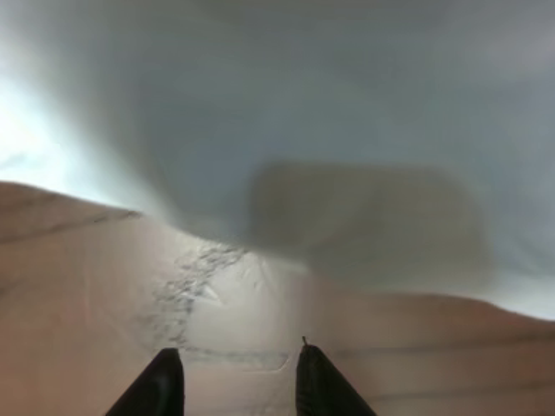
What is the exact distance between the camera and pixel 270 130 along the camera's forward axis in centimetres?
11.7

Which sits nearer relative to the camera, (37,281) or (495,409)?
(37,281)

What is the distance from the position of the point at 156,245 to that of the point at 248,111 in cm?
4.6

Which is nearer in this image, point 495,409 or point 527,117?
point 527,117

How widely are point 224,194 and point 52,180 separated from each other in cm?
4.6

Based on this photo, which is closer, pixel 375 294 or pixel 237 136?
pixel 237 136

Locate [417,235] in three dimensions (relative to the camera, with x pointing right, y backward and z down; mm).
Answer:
(37, -128, 8)

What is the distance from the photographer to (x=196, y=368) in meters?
0.149

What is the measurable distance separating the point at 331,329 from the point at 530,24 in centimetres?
9.4

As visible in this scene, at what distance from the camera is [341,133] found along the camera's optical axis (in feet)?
0.385

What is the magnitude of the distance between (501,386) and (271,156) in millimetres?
107

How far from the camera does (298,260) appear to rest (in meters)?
0.132

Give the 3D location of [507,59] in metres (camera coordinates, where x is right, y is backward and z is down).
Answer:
(0.052, -0.110, -0.034)

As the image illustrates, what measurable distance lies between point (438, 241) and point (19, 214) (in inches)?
4.58

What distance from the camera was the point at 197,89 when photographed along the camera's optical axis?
112 mm

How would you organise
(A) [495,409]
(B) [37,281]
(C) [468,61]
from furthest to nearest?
(A) [495,409] > (B) [37,281] > (C) [468,61]

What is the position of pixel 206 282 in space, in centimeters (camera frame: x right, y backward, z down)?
(-2.1, -13.4, 2.2)

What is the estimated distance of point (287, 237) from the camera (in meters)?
0.129

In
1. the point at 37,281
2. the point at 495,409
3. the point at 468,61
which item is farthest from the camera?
the point at 495,409

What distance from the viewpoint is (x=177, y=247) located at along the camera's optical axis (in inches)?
5.08

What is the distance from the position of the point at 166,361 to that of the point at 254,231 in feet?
0.168

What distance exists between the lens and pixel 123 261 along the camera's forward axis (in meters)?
0.131

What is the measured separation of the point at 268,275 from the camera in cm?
13.4
